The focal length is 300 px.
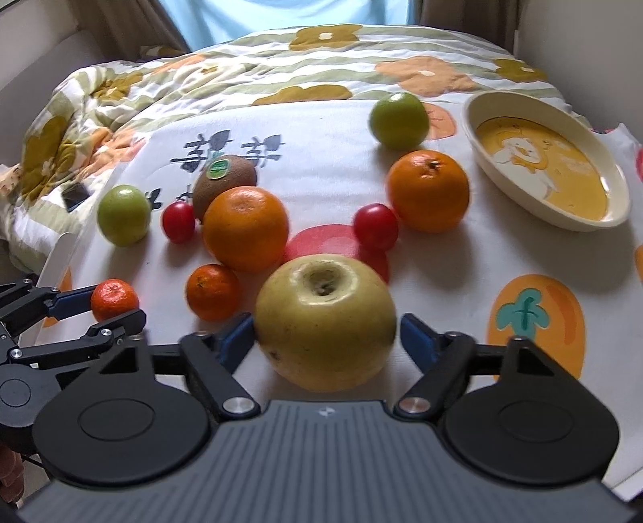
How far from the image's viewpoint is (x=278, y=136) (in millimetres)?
296

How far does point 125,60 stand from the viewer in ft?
3.796

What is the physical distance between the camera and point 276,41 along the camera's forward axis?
3.177 feet

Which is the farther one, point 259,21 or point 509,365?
point 259,21

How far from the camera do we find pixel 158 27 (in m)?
1.075

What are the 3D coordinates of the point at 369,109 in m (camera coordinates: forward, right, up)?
(0.311, 0.049, 0.154)

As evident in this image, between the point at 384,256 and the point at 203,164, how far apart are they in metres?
0.206

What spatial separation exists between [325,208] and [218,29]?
5.247ft

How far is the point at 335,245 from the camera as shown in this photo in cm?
21.4

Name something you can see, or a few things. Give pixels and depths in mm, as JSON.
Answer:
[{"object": "large yellow apple", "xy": [325, 322], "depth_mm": 108}, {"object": "mandarin", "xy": [114, 300], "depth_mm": 170}, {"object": "cream oval dish", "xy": [466, 112], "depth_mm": 238}]

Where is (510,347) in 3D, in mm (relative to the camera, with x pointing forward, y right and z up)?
(76, 58, -31)

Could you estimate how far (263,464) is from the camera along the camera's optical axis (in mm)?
40

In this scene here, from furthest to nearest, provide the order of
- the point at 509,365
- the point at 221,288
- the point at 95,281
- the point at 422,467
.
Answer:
the point at 95,281 > the point at 221,288 > the point at 509,365 > the point at 422,467

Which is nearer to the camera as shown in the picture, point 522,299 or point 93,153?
point 522,299

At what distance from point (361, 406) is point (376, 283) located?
6.9 cm

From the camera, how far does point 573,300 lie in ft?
0.542

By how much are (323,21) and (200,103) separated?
909 mm

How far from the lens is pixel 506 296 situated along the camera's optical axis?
0.177m
